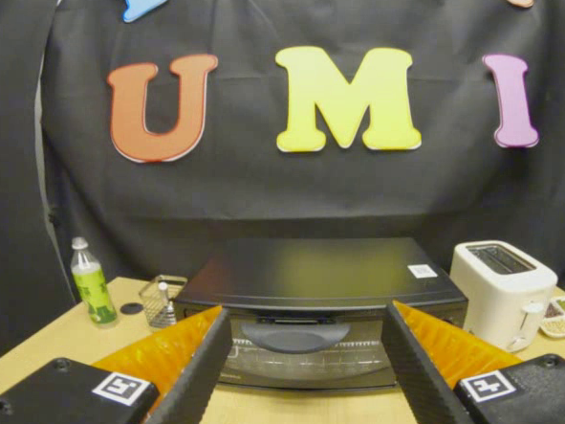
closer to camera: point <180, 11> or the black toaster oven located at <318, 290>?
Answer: The black toaster oven located at <318, 290>
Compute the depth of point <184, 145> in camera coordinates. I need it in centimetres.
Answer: 71.3 centimetres
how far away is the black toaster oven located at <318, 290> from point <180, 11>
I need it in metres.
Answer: 0.902 metres
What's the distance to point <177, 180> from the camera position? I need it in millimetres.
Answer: 721 millimetres
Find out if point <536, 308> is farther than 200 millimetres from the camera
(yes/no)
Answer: Yes
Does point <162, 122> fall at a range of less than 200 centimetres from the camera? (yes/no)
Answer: Yes
